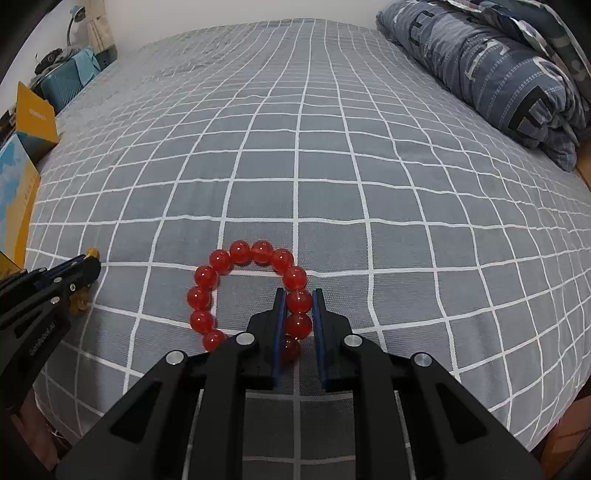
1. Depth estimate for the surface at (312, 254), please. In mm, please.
138 mm
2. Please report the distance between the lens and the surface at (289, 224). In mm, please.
148 mm
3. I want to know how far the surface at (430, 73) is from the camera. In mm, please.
488 mm
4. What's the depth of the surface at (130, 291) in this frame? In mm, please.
115 mm
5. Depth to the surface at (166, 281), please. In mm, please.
121 mm
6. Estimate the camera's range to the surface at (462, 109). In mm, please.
340 mm
